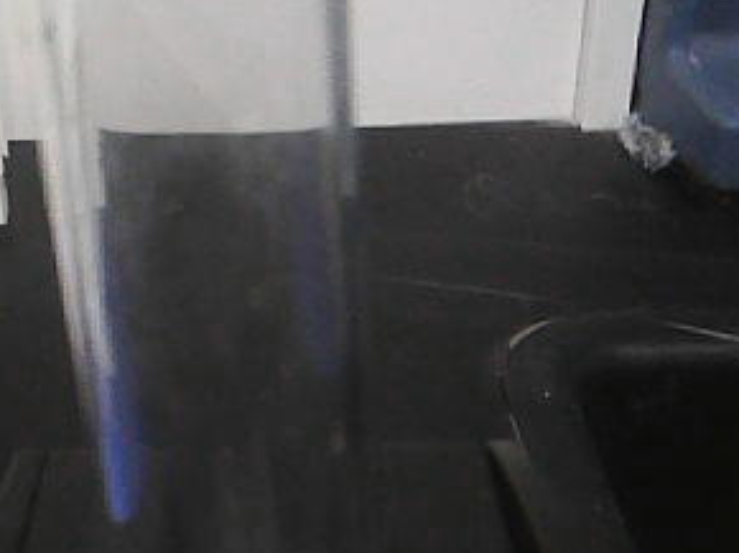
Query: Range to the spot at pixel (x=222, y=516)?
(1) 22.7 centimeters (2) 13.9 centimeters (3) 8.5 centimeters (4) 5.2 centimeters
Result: 3
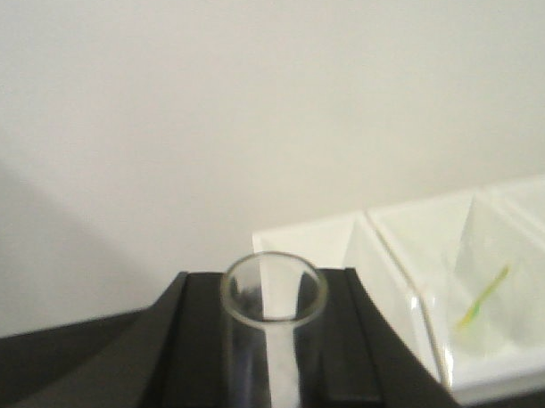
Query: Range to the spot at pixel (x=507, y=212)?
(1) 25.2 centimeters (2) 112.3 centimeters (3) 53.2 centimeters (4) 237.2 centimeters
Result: 3
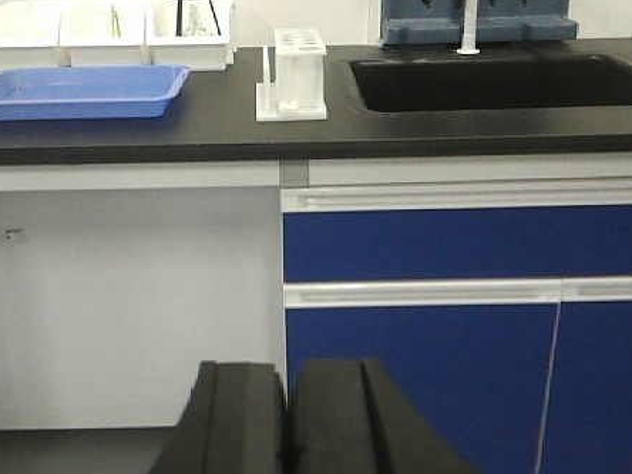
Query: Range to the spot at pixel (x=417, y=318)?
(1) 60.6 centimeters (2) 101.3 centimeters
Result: 2
